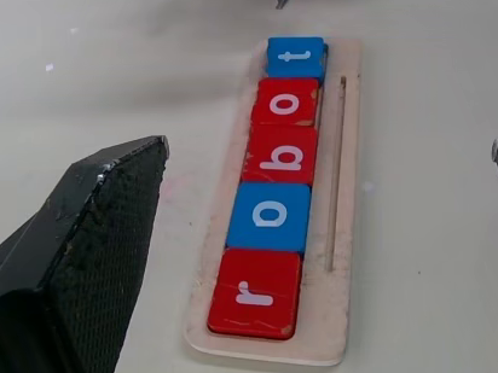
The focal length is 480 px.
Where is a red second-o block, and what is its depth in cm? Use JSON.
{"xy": [281, 155], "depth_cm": 21.2}
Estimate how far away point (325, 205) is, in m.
0.197
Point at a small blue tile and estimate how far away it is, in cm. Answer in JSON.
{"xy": [270, 219], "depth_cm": 19.3}
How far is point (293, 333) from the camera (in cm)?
16.5
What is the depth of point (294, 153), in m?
0.212
